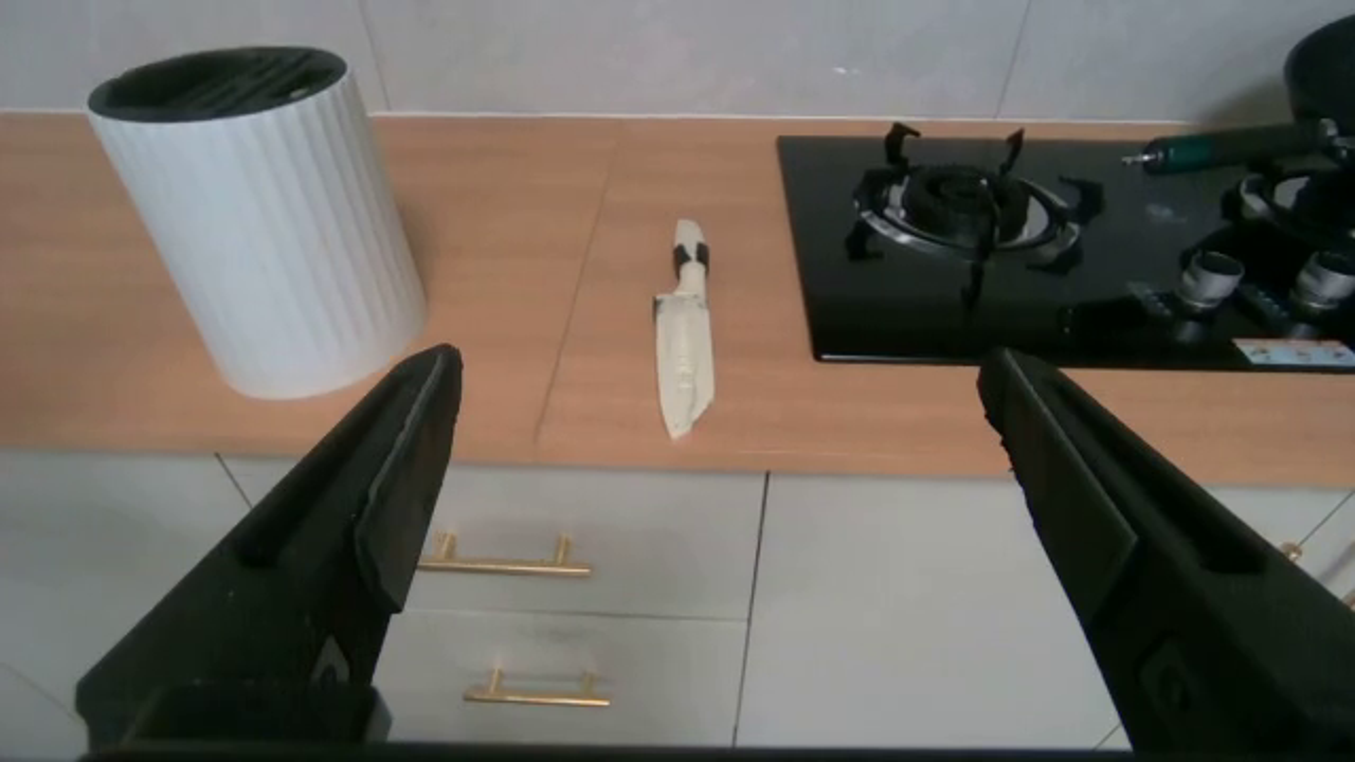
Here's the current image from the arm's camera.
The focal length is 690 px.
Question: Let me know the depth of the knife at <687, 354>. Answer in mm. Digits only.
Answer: 518

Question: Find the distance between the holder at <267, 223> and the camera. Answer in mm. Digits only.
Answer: 406

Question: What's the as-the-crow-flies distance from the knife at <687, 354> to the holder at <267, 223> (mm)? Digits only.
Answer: 284

